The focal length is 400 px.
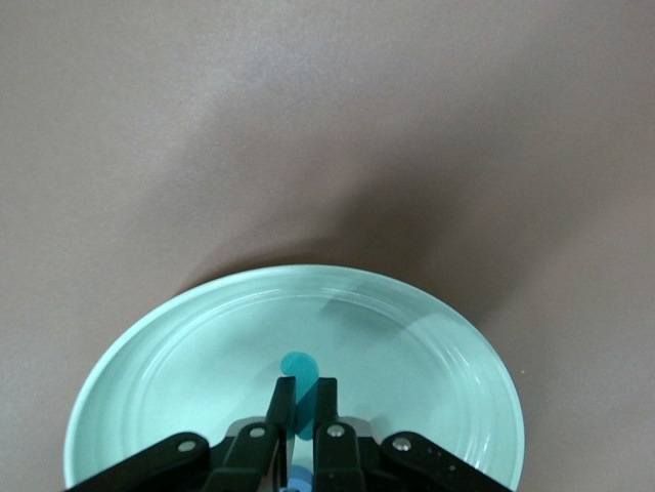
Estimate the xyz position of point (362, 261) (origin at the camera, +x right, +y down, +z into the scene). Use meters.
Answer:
(0.014, 0.005, 0.175)

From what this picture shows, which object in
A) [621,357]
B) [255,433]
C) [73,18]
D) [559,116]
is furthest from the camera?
[621,357]

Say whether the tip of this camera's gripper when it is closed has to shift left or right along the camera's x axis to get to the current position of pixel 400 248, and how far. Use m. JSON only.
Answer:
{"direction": "right", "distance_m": 0.041}

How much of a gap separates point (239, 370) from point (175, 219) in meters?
0.073

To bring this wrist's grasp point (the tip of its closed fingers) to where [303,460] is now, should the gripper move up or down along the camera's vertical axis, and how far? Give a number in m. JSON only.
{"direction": "down", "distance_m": 0.042}

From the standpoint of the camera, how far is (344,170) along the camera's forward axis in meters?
0.163

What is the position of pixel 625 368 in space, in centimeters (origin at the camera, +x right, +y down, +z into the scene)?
(15.1, 6.0, 20.1)

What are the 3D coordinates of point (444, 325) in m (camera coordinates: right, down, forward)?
(0.047, 0.031, 0.163)

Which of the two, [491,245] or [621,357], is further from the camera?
[621,357]

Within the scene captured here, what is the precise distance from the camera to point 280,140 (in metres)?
0.158

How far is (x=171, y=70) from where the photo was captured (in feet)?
0.486

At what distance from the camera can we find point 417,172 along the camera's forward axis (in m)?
0.166

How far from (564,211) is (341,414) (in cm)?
13.9

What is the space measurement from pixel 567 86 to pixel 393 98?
0.072 m

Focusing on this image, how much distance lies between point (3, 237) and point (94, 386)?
72 mm

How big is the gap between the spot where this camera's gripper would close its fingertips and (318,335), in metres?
0.028

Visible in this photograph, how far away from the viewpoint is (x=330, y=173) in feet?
0.535

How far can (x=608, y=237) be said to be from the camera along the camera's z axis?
0.592 feet

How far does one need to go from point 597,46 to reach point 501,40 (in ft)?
0.130

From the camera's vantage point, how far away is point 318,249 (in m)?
0.171

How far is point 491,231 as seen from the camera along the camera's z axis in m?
0.175

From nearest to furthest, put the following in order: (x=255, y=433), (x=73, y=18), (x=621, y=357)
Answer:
(x=255, y=433) < (x=73, y=18) < (x=621, y=357)

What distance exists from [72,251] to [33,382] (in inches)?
2.65

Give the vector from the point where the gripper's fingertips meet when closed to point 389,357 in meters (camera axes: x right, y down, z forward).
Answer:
(0.037, -0.013, 0.018)

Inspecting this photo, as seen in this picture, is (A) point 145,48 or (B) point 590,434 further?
(B) point 590,434

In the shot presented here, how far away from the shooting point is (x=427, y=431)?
19.4 cm

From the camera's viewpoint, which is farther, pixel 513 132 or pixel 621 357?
pixel 621 357
